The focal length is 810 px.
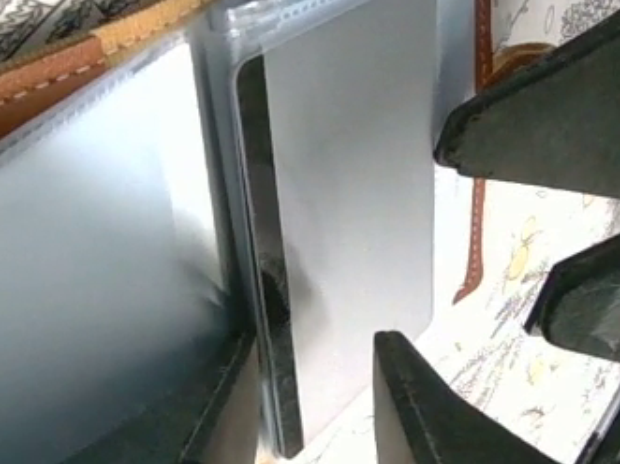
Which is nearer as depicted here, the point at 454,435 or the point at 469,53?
the point at 454,435

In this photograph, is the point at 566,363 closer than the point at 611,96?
No

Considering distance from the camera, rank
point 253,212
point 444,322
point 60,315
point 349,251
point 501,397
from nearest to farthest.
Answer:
1. point 60,315
2. point 253,212
3. point 349,251
4. point 444,322
5. point 501,397

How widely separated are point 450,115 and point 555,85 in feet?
0.075

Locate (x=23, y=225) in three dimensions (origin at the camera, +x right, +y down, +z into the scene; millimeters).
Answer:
(-37, -1, 106)

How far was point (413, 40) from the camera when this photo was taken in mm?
155

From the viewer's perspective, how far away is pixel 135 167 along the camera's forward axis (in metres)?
0.119

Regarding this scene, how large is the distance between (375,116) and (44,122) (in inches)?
2.69

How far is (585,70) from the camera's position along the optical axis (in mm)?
159

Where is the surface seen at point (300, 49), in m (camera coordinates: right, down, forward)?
(-0.001, -0.030, 0.133)

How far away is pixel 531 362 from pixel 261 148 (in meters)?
0.184

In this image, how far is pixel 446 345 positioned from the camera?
22.9cm

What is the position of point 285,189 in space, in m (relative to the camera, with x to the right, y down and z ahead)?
(-0.004, -0.007, 0.143)

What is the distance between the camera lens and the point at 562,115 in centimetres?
16.5

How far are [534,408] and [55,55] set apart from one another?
0.252 meters

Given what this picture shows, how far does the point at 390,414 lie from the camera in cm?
11.0

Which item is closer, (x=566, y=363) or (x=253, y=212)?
(x=253, y=212)

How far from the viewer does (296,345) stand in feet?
0.523

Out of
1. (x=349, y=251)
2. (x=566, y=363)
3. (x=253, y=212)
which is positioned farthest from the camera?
(x=566, y=363)

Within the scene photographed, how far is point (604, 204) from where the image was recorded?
0.942ft

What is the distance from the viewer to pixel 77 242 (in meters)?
0.114

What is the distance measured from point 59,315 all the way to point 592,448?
338 millimetres

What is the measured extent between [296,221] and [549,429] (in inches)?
8.85
